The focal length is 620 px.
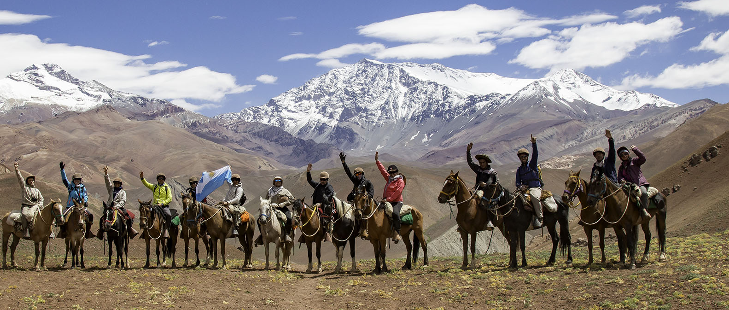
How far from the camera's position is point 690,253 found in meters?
19.4

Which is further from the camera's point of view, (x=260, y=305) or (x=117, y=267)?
(x=117, y=267)

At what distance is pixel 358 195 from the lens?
18.8m

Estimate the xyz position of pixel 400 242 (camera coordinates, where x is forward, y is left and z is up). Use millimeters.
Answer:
(57255, -3297, -8075)

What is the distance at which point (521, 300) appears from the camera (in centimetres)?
1404

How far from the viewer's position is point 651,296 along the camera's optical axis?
522 inches

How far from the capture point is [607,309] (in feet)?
41.5

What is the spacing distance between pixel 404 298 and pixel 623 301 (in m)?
4.97

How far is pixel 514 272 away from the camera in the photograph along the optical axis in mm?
17764

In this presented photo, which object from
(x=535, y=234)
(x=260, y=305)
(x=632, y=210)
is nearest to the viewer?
(x=260, y=305)

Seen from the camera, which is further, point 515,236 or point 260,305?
point 515,236

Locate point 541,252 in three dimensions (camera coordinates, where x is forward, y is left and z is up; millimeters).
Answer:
(26887, -7643, -4210)

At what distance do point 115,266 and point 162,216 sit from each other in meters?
2.78

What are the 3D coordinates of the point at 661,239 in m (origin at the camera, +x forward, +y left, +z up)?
(18.06, -8.61, -2.44)

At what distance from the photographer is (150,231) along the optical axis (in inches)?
847

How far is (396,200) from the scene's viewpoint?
19641 millimetres

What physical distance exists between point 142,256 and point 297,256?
15765 mm

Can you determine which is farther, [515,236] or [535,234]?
[535,234]

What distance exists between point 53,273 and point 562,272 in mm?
15510

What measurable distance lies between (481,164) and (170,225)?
1120 centimetres

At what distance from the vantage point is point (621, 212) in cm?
1737

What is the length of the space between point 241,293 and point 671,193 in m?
50.9

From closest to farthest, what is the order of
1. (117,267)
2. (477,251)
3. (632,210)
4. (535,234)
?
(632,210) < (117,267) < (477,251) < (535,234)
